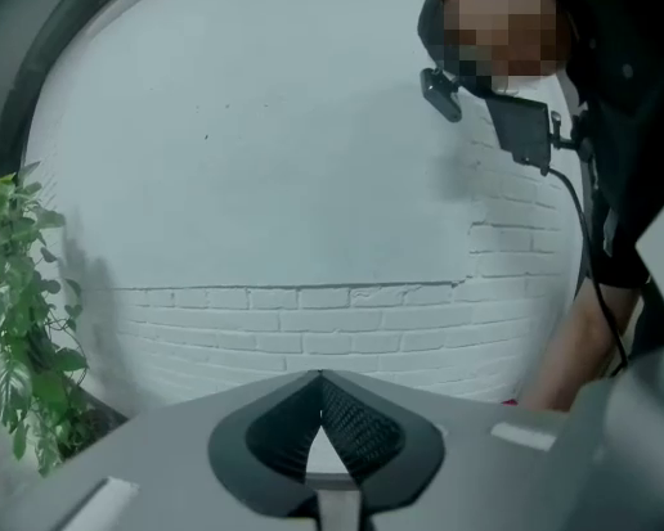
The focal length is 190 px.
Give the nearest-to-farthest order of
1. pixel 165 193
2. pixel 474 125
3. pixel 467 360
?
pixel 474 125, pixel 165 193, pixel 467 360

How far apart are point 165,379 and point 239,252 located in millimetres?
625

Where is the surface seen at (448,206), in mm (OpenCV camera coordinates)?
(243, -127, 370)

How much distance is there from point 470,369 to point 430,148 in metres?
0.576

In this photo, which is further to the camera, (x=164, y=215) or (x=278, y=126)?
(x=164, y=215)

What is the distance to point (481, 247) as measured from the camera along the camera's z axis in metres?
0.384

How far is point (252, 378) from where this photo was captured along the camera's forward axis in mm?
478

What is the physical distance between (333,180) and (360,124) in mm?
132

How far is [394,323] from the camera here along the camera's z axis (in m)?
0.424

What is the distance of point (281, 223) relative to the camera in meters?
0.391

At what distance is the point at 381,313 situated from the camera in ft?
1.378

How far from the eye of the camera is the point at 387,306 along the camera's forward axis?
41.7cm

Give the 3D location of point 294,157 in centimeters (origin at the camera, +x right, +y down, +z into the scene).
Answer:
(-7.5, -22.0, 36.6)

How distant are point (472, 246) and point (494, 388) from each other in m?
0.497

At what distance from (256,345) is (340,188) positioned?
0.422 m

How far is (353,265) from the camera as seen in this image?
401mm

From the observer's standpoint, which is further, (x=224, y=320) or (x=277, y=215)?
(x=224, y=320)

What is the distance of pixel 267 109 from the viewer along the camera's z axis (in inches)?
13.78

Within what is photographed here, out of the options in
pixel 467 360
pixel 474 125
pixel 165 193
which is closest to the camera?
pixel 474 125

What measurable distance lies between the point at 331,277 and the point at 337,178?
0.201 metres

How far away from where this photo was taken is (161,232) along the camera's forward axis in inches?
16.16

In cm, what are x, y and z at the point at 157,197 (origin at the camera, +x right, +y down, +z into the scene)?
(-45.3, -18.8, 39.6)
